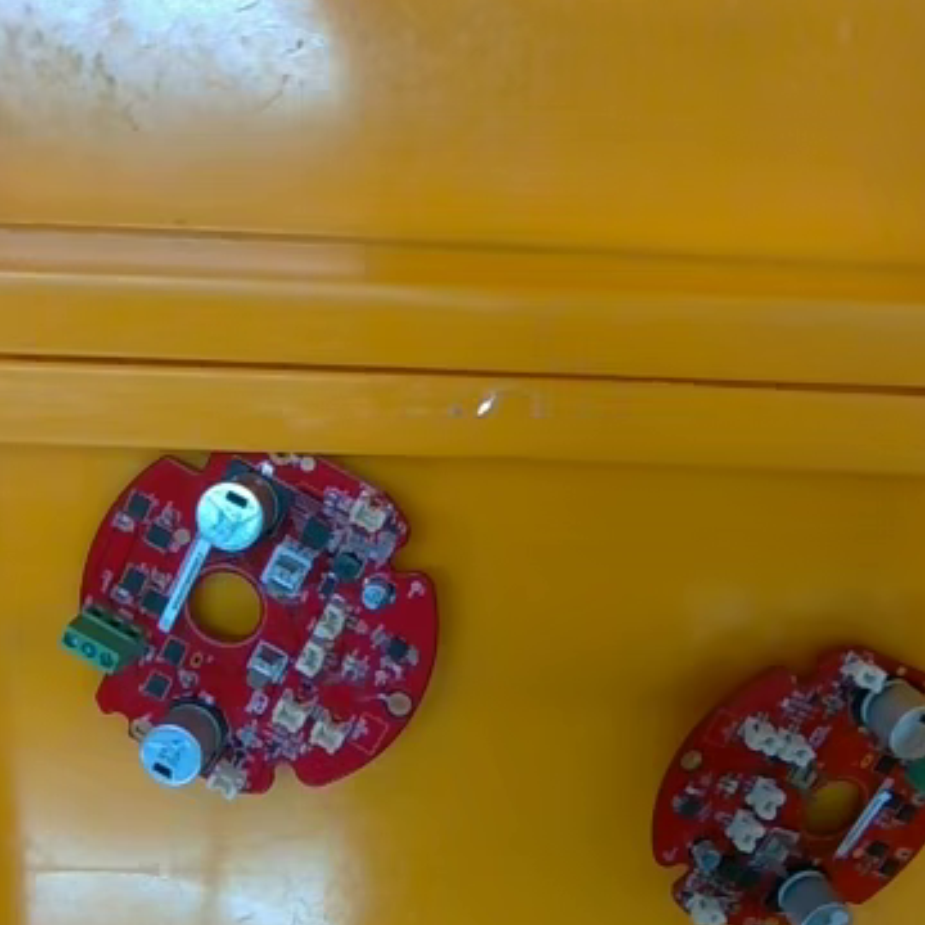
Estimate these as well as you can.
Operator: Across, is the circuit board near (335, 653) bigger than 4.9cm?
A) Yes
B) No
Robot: A) Yes
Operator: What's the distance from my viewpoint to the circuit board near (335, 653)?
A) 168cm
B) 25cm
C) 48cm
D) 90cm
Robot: B) 25cm
